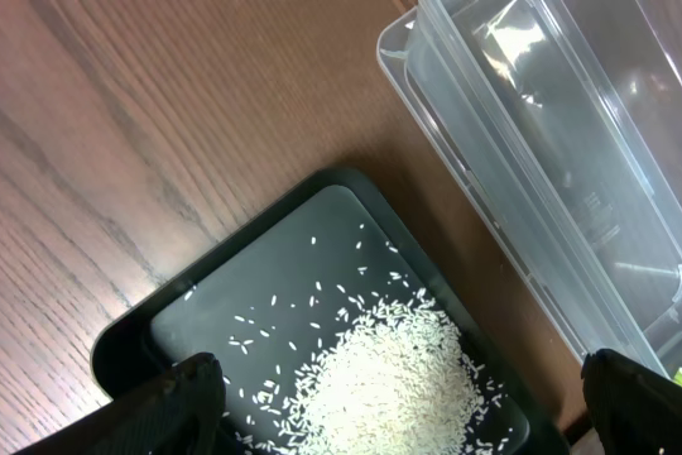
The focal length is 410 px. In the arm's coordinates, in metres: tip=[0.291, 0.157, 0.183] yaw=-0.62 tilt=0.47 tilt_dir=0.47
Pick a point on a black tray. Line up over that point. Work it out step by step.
Black tray: pixel (335, 210)
Going straight down, the gripper lands at: (335, 267)
Error right in the image ~ -0.001 m
Error up in the image ~ 0.039 m
Image right, in the arm's axes = (cos(yaw), sin(yaw)) = (cos(-0.62), sin(-0.62)) = (0.814, -0.581)
Image up, in the arm's axes = (-sin(yaw), cos(yaw)) = (0.581, 0.814)
Move = error right * image right + error up * image up = -0.001 * (0.814, -0.581) + 0.039 * (0.581, 0.814) = (0.022, 0.032) m
Target = tip + move = (0.291, 0.157) + (0.022, 0.032) = (0.313, 0.189) m
Distance to move = sqrt(0.022**2 + 0.032**2) = 0.039 m
Lined up to begin with (within 0.02 m)? 0.039 >= 0.02, so no
